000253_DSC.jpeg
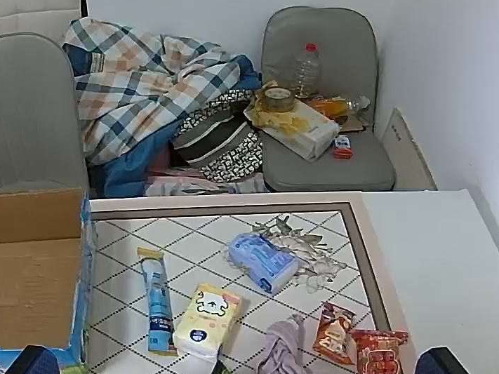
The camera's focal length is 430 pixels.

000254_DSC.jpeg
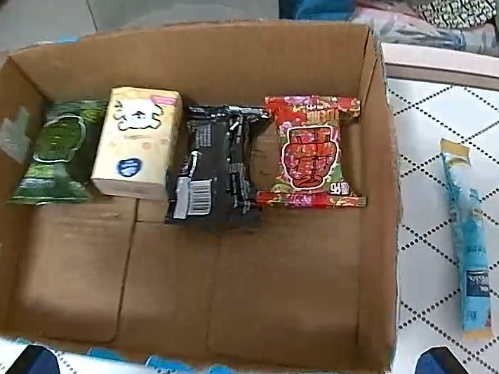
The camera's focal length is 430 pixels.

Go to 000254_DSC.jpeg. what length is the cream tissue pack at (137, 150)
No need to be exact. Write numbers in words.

ten centimetres

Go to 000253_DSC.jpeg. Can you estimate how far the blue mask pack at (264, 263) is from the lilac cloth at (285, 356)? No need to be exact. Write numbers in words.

fifteen centimetres

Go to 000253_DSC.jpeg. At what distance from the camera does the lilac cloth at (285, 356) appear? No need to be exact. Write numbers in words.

fifty-three centimetres

